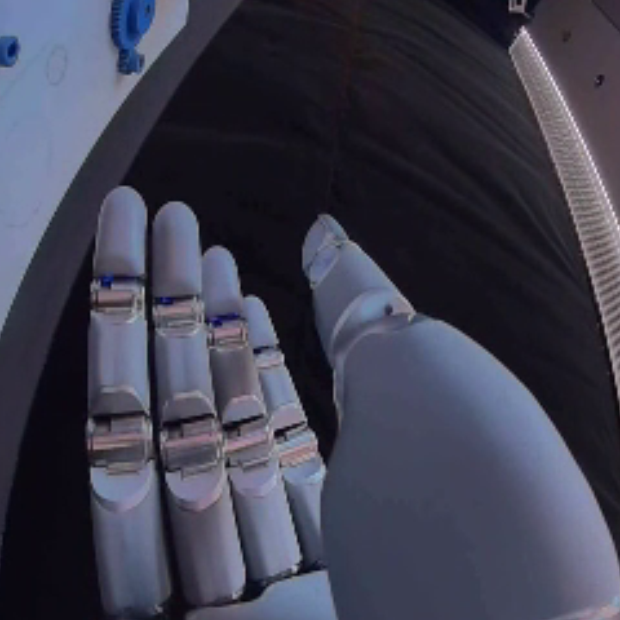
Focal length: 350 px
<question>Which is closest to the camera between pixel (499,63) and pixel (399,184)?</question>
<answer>pixel (399,184)</answer>
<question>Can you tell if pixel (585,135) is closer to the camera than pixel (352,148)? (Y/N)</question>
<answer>N</answer>
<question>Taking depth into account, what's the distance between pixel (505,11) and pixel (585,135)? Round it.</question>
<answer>59in</answer>
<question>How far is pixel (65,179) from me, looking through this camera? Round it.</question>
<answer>10in</answer>
